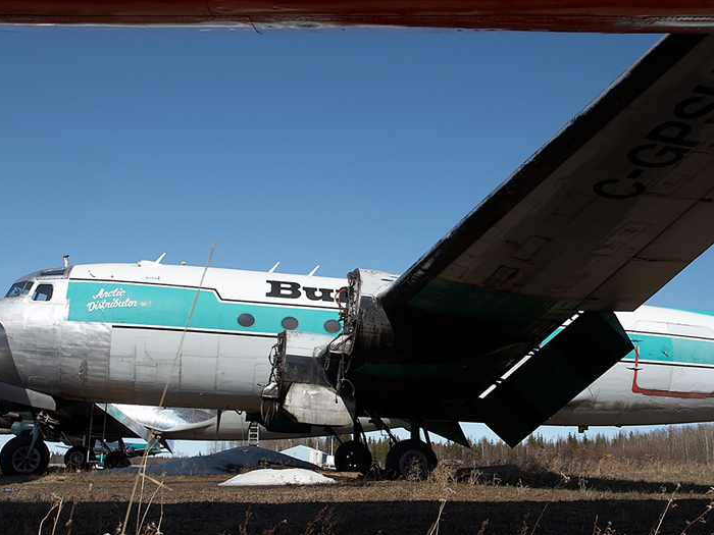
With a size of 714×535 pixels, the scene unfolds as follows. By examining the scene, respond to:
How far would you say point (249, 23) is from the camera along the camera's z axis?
61.4 inches

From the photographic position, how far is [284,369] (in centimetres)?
845

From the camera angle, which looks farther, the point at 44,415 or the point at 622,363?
the point at 44,415

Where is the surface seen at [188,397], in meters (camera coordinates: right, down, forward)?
(-2.95, 2.32, 11.20)

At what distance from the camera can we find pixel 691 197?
4.74 metres

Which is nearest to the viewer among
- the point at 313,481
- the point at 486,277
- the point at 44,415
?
the point at 486,277

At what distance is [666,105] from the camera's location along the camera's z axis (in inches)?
150

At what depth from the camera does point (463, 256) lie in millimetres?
5666

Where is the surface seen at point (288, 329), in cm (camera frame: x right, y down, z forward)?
(-118, 110, 1098)

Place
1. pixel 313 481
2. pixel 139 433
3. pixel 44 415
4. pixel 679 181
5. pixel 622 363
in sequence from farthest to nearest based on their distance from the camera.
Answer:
pixel 139 433
pixel 44 415
pixel 622 363
pixel 313 481
pixel 679 181

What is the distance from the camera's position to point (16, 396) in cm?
1376

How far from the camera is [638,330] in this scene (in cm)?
1149

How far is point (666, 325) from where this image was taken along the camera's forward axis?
462 inches

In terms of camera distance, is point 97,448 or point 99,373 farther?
point 97,448

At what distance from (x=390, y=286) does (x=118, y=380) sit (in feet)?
20.2

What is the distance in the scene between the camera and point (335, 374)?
836 cm

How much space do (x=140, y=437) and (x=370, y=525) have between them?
15244mm

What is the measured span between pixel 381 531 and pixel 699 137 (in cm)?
368

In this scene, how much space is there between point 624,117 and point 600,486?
767 cm

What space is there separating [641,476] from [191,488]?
9315 millimetres

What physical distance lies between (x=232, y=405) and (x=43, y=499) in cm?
487

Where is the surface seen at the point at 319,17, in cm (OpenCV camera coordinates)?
(-8, -59, 152)

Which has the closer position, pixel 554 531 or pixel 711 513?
pixel 554 531
